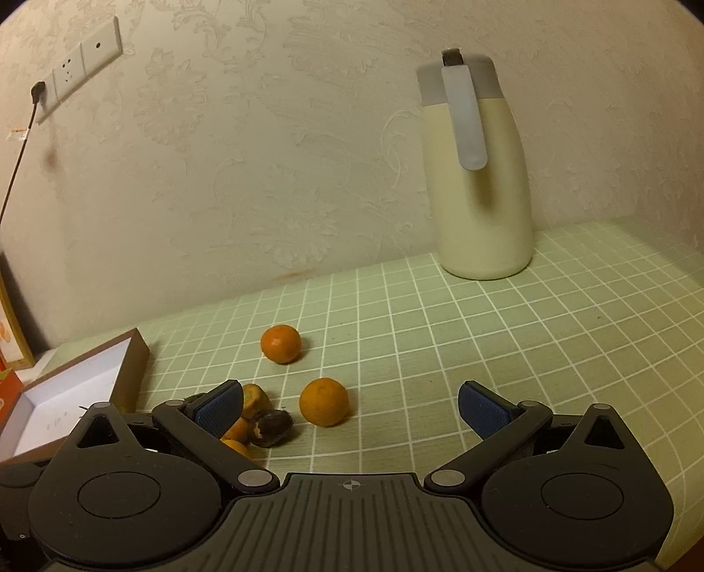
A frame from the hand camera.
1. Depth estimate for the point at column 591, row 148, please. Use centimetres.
40.1cm.
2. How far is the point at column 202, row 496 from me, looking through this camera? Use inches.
1.9in.
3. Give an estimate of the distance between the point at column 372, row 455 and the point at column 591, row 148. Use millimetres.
569mm.
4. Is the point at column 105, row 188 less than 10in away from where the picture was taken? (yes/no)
No.
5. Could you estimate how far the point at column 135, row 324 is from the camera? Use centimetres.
56.6cm.
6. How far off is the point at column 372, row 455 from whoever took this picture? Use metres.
0.223m.
